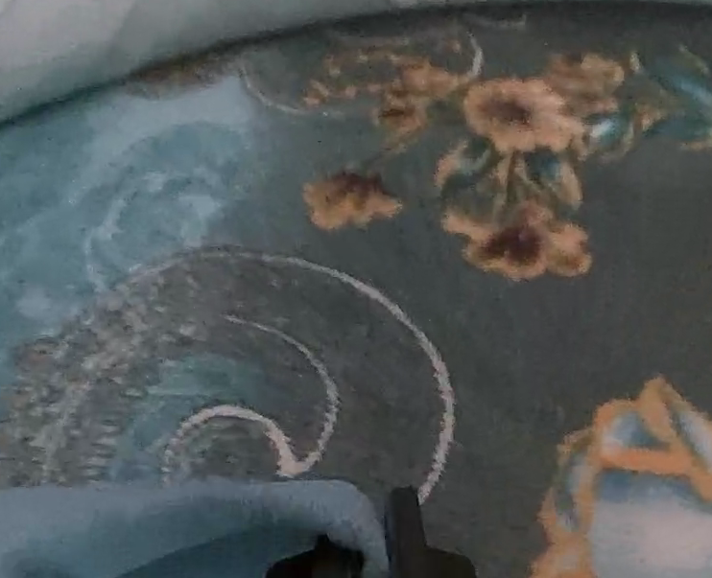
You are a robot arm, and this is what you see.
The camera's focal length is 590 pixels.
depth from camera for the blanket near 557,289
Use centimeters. 15.6
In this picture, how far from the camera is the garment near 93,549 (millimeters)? 133
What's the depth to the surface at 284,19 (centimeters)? 23.5
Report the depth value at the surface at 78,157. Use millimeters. 241
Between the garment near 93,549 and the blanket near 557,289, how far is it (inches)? 5.6
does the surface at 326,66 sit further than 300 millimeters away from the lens No
